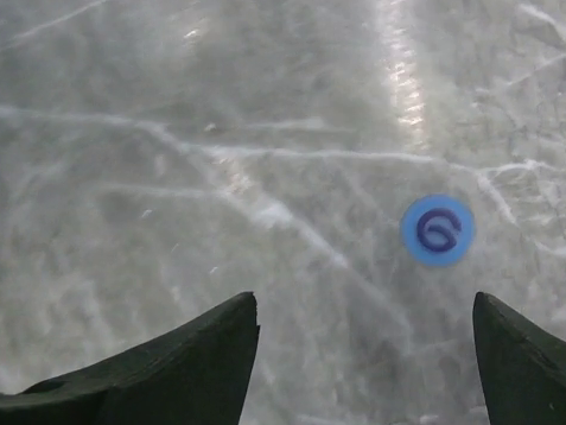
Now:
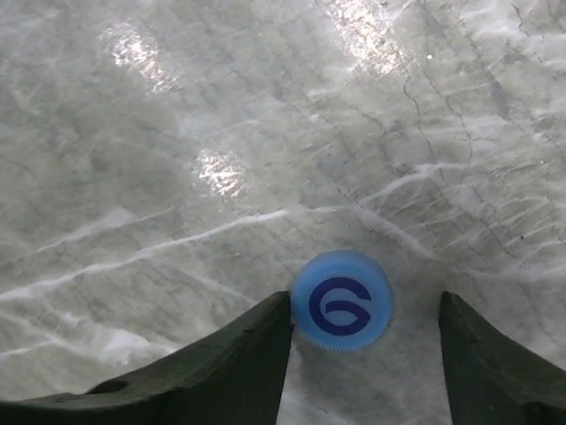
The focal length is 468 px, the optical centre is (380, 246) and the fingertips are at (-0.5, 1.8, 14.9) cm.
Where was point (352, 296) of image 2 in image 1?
[449, 225]
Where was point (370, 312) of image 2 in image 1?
[457, 241]
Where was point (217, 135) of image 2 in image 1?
[407, 93]
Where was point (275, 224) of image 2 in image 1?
[420, 165]
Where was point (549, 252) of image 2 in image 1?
out of view
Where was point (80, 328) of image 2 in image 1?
[249, 190]
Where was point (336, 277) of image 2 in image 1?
[444, 208]
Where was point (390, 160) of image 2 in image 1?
[511, 150]
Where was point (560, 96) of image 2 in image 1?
out of view
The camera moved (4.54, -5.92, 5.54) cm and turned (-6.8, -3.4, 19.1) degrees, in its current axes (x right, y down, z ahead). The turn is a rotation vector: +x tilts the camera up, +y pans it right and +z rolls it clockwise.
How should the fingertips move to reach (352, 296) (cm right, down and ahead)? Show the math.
Match in image 1: (449, 225)
Lens distortion: small
Without the rotation = (449, 225) rotated by (6.8, 3.4, -19.1) degrees = (458, 143)
Shift in y = 143 - 296 = -153 px
Pixels from centre = 143 - 246 = -103 px
Depth = (focal length * move down - pixels from centre * move ahead) / shift = (468 * (-5.92) - (-103) * 5.54) / (-153) = (-2770.56 - (-570.62)) / (-153) = -2199.94 / (-153) = 14.4 cm
Right of the camera = (x - centre x) * depth / focal length = (352 - 380) * 14.4 / 468 = -0.9 cm
Down from the camera = (y - centre y) * depth / focal length = (296 - 246) * 14.4 / 468 = 1.5 cm
Offset = (right, down, depth) - fingertips = (-0.9, 1.5, 14.4) - (-0.5, 1.8, 14.9) = (-0.4, -0.3, -0.5) cm
Would closing now pinch that exact spot? yes
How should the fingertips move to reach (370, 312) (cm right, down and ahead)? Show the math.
Match in image 1: (457, 241)
Lens distortion: small
Without the rotation = (457, 241) rotated by (6.8, 3.4, -19.1) degrees = (471, 155)
Shift in y = 155 - 312 = -157 px
Pixels from centre = 155 - 246 = -91 px
Depth = (focal length * move down - pixels from centre * move ahead) / shift = (468 * (-5.92) - (-91) * 5.54) / (-157) = (-2770.56 - (-504.14)) / (-157) = -2266.42 / (-157) = 14.4 cm
Right of the camera = (x - centre x) * depth / focal length = (370 - 380) * 14.4 / 468 = -0.3 cm
Down from the camera = (y - centre y) * depth / focal length = (312 - 246) * 14.4 / 468 = 2.0 cm
Offset = (right, down, depth) - fingertips = (-0.3, 2.0, 14.4) - (-0.5, 1.8, 14.9) = (0.2, 0.2, -0.5) cm
Would closing now pinch that exact spot? yes
